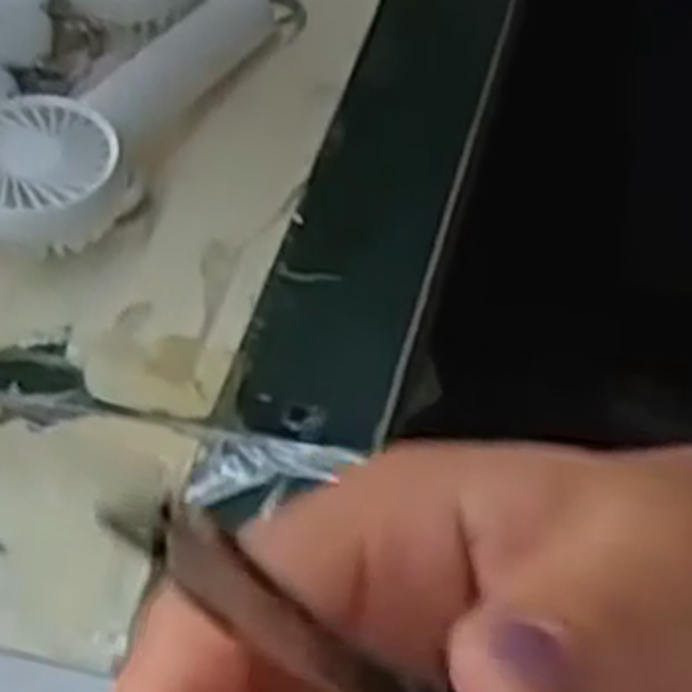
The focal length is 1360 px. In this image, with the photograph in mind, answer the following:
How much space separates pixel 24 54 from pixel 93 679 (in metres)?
0.244

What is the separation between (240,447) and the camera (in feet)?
1.344

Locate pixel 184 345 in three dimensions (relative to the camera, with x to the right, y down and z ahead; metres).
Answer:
(-0.052, 0.000, 0.435)

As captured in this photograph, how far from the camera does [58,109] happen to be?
1.489 ft

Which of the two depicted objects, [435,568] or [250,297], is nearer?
[435,568]

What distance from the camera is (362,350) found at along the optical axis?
43.1 centimetres

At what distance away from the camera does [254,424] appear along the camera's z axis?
41.5 centimetres

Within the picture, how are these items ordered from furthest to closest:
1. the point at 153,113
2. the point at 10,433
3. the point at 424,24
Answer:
1. the point at 424,24
2. the point at 153,113
3. the point at 10,433

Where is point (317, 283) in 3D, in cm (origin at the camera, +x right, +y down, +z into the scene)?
(-1.0, -2.1, 44.7)

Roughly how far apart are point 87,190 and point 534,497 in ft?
0.844

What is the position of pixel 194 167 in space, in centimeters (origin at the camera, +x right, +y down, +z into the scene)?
(-5.4, -6.4, 48.2)

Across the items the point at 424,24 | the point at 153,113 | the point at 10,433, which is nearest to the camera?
the point at 10,433

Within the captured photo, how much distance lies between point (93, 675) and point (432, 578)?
0.636 feet

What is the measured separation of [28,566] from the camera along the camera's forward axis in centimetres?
39.3

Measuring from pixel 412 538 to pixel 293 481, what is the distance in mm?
201

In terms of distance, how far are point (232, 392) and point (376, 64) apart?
0.167m

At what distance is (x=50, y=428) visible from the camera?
422 millimetres

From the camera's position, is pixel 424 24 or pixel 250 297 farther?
pixel 424 24

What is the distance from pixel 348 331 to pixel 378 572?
0.778ft

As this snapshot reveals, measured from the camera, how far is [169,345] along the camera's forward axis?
0.437 metres

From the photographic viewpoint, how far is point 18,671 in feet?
1.238

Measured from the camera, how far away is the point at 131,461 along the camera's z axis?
1.342ft
